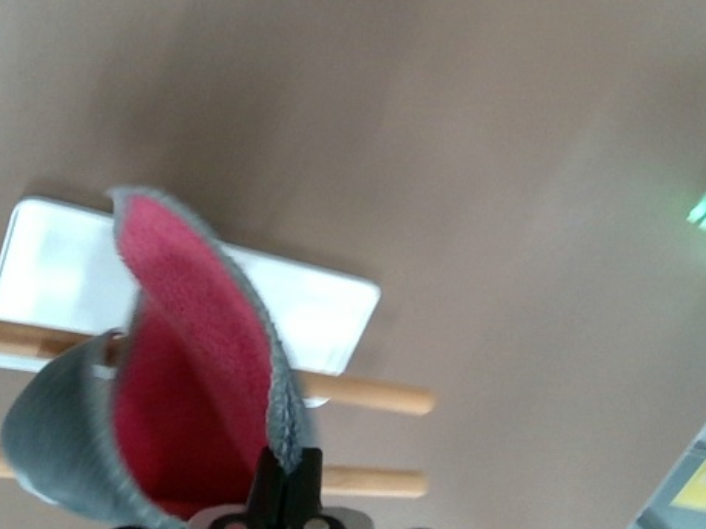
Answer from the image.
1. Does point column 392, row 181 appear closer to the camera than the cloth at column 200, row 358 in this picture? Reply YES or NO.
NO
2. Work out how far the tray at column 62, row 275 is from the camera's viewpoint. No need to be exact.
336 mm
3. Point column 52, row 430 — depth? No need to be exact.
172 mm
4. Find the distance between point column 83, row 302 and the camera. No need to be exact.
349 mm
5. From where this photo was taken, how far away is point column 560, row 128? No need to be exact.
442 mm
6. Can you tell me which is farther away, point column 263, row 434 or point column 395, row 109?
point column 395, row 109
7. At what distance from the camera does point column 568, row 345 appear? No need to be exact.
556 mm
